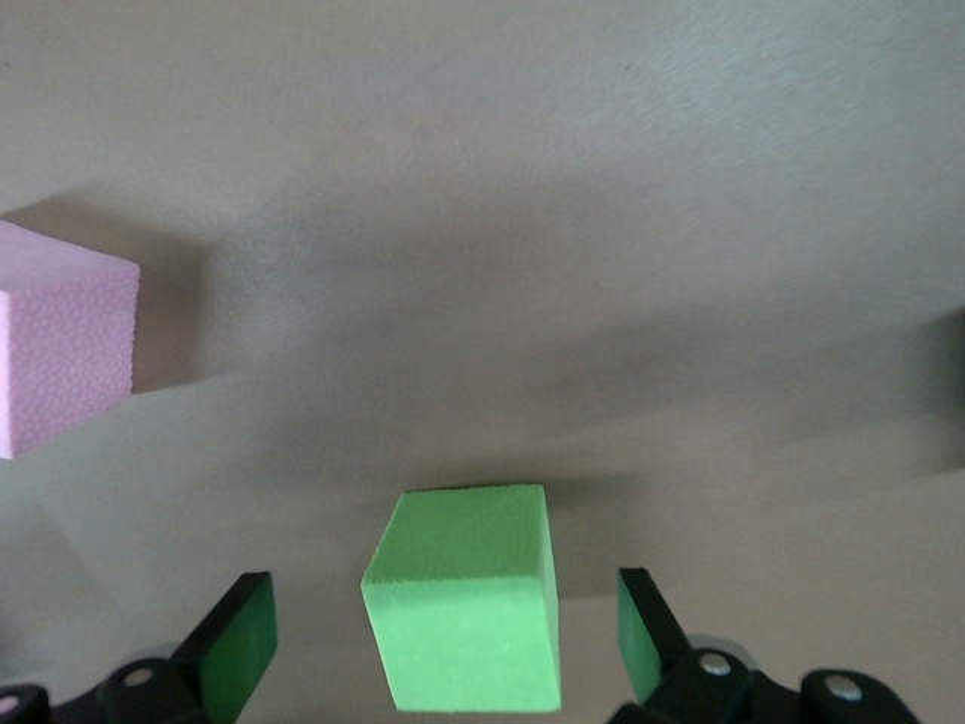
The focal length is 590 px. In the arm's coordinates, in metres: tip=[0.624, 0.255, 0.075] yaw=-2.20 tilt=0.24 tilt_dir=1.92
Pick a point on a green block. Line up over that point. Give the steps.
Green block: at (460, 576)
Where the gripper would land: (484, 450)
Gap right in the image: about -0.001 m
Gap up in the image: about -0.018 m
Image right, in the arm's axes = (cos(yaw), sin(yaw)) = (cos(-2.20), sin(-2.20)) = (-0.589, -0.808)
Image up, in the arm's axes = (-sin(yaw), cos(yaw)) = (0.808, -0.589)
Move = gap right * image right + gap up * image up = -0.001 * (-0.589, -0.808) + (-0.018) * (0.808, -0.589) = (-0.014, 0.011) m
Goal = tip + move = (0.624, 0.255) + (-0.014, 0.011) = (0.610, 0.266) m
Length of the move = sqrt((-0.014)^2 + 0.011^2) = 0.018 m
Lined up before moving (within 0.02 m)? 0.018 < 0.02, so yes
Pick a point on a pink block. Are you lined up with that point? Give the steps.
Pink block: at (68, 297)
Where the gripper would land: (484, 450)
Gap right in the image: about -0.139 m
Gap up in the image: about 0.068 m
Image right, in the arm's axes = (cos(yaw), sin(yaw)) = (cos(-2.20), sin(-2.20)) = (-0.589, -0.808)
Image up, in the arm's axes = (-sin(yaw), cos(yaw)) = (0.808, -0.589)
Move = gap right * image right + gap up * image up = -0.139 * (-0.589, -0.808) + 0.068 * (0.808, -0.589) = (0.137, 0.072) m
Goal = tip + move = (0.624, 0.255) + (0.137, 0.072) = (0.761, 0.327) m
Length of the move = sqrt(0.137^2 + 0.072^2) = 0.155 m
Lined up (within 0.02 m)? 0.155 >= 0.02, so no
